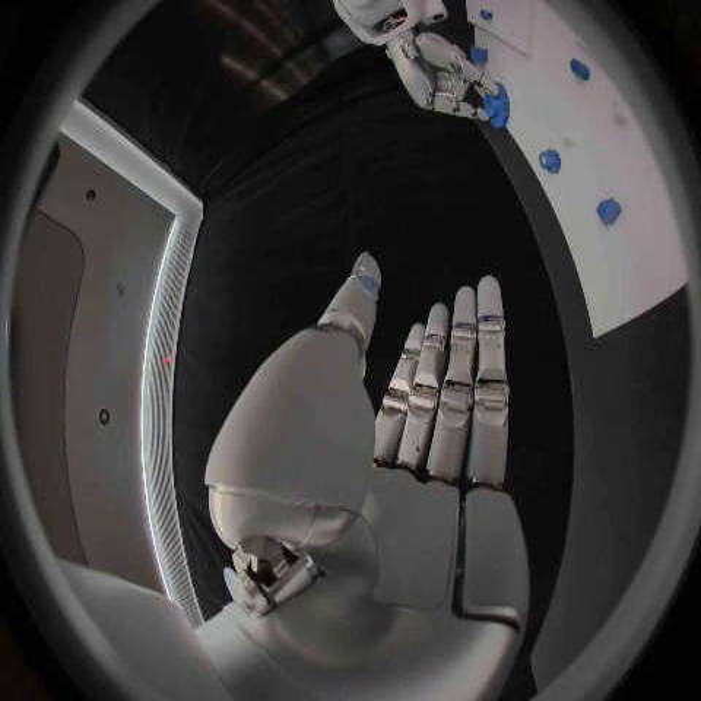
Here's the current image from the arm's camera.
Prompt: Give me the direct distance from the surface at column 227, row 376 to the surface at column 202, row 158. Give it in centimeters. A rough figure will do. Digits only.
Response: 111

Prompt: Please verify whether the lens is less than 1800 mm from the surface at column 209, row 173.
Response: Yes

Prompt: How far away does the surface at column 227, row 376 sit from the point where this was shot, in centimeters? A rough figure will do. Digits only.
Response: 66

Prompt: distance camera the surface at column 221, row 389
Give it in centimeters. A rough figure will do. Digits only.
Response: 65

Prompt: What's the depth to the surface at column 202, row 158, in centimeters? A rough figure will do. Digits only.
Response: 78

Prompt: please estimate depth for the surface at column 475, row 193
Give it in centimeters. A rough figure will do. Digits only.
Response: 49

